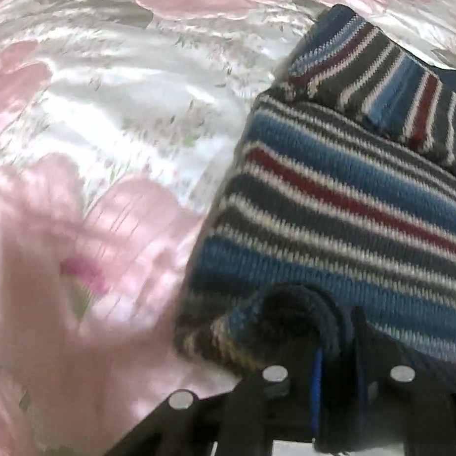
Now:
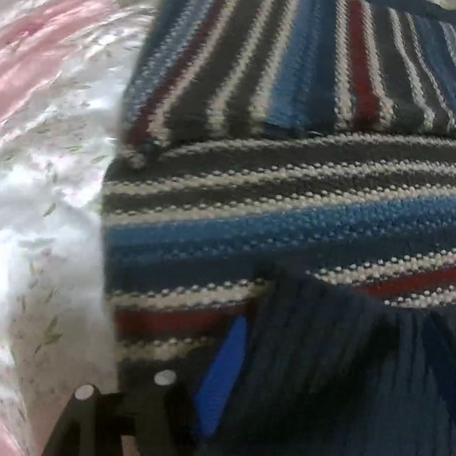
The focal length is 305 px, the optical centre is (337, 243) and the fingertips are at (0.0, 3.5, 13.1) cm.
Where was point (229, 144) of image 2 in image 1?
[341, 117]
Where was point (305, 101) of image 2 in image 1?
[387, 116]
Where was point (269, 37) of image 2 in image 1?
[381, 72]
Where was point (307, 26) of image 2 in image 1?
[401, 78]
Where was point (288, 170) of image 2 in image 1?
[367, 145]
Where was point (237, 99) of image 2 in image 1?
[356, 96]
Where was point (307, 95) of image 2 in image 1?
[389, 114]
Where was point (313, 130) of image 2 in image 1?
[387, 134]
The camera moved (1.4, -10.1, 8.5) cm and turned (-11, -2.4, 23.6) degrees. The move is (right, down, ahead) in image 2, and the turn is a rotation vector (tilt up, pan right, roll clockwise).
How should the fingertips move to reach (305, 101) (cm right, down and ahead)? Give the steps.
Same point in image 1: (387, 116)
Lens distortion: too large to triangulate
Depth by eye ~ 15.5 cm
Right of the camera ~ -1.8 cm
Down from the camera ~ -7.9 cm
Offset = (right, down, depth) - fingertips = (-1.8, -7.9, 15.5) - (0.0, 3.5, 13.1) = (-1.8, -11.4, 2.4) cm
Between the fingers? no
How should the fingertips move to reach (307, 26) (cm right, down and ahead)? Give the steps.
Same point in image 1: (401, 78)
Lens distortion: too large to triangulate
Depth by eye ~ 17.7 cm
Right of the camera ~ -2.1 cm
Down from the camera ~ -15.5 cm
Offset = (right, down, depth) - fingertips = (-2.1, -15.5, 17.7) - (0.0, 3.5, 13.1) = (-2.1, -19.0, 4.6) cm
Between the fingers? no
